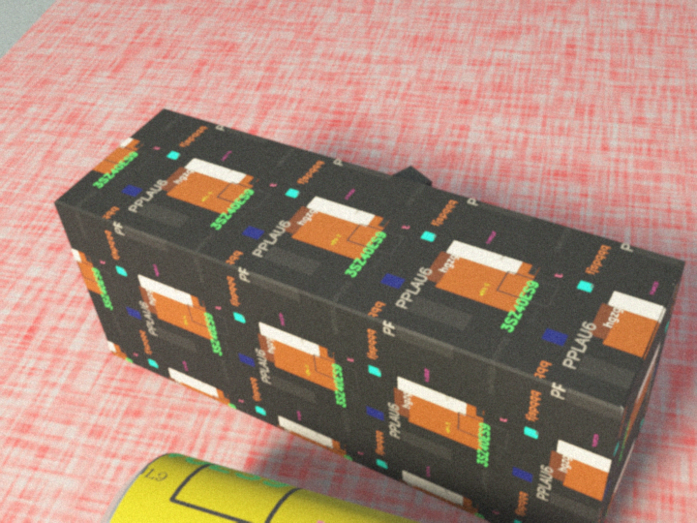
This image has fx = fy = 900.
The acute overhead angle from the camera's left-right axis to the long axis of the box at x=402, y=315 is 30 degrees.
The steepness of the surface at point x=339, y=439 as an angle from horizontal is 90 degrees.
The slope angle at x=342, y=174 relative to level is 0 degrees.
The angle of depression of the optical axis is 44 degrees.
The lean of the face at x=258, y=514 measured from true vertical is 76 degrees.
